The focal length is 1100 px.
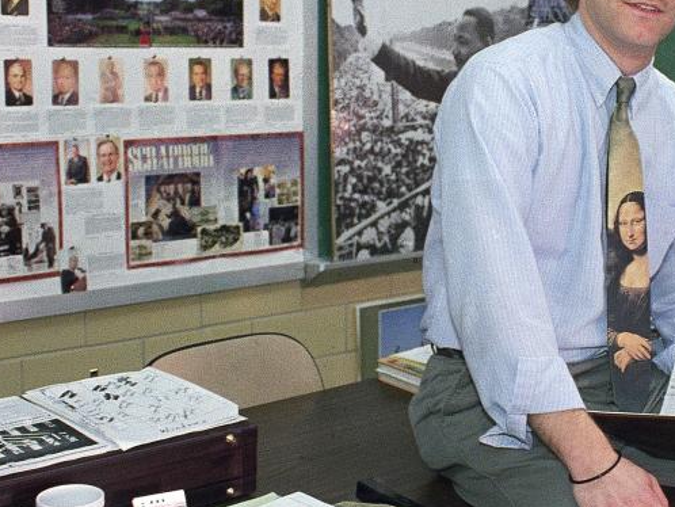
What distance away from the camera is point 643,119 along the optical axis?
5.99 feet

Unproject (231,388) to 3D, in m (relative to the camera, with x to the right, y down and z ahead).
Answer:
(-0.20, 0.26, 2.17)

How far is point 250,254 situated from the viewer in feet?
9.24

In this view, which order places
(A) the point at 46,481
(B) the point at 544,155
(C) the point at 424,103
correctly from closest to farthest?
(A) the point at 46,481 → (B) the point at 544,155 → (C) the point at 424,103

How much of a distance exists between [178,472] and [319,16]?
5.24ft

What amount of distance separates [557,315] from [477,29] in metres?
1.61

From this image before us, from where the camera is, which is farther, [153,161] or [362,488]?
[153,161]

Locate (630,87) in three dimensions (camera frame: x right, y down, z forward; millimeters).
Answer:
(483, -274, 1776)

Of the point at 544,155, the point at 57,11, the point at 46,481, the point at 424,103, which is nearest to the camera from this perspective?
the point at 46,481

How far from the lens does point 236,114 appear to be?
2715 millimetres

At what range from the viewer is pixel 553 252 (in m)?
1.72

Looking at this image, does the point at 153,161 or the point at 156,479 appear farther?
the point at 153,161

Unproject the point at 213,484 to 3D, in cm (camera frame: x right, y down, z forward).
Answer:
(-17, 32, 157)

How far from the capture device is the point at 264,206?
2.82 metres

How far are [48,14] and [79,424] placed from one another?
3.72 ft

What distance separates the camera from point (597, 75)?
1762mm

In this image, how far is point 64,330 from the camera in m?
2.57

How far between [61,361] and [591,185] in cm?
139

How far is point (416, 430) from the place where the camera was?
1.71 meters

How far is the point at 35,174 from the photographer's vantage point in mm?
2448

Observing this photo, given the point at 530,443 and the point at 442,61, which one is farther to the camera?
the point at 442,61

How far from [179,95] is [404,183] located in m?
0.76

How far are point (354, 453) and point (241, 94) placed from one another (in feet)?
3.90
